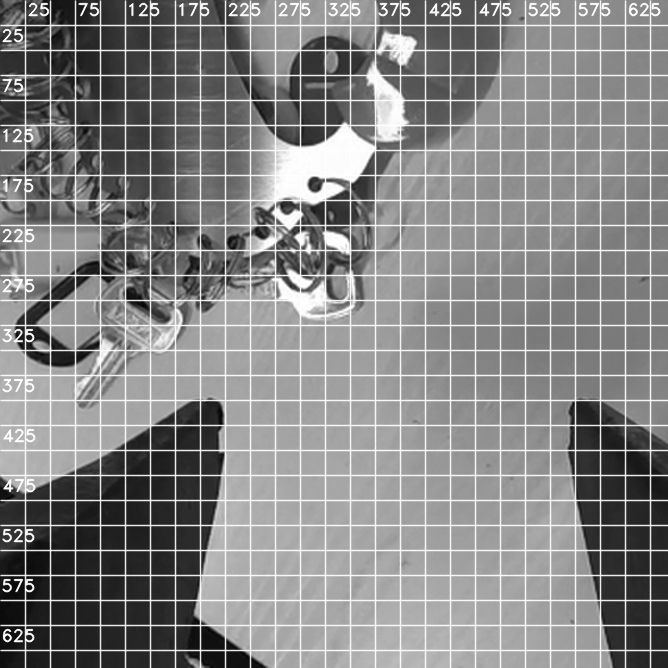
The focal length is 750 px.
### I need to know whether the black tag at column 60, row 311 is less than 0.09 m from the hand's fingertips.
no

